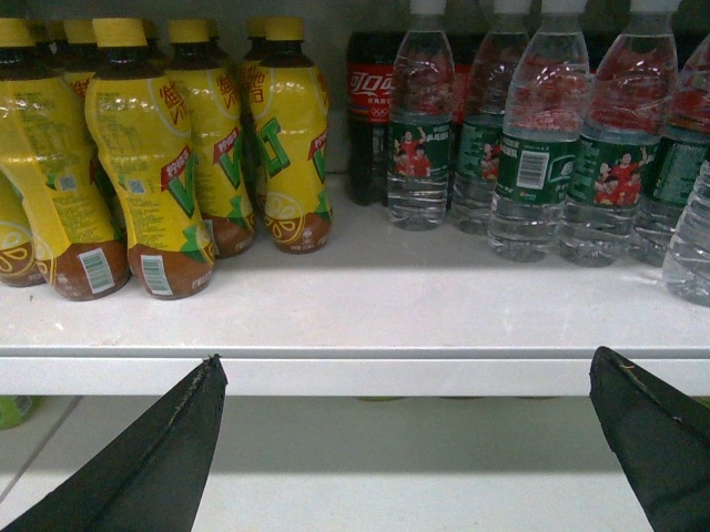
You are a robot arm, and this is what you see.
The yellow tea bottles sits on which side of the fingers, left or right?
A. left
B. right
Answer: A
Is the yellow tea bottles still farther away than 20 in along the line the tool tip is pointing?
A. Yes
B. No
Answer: B
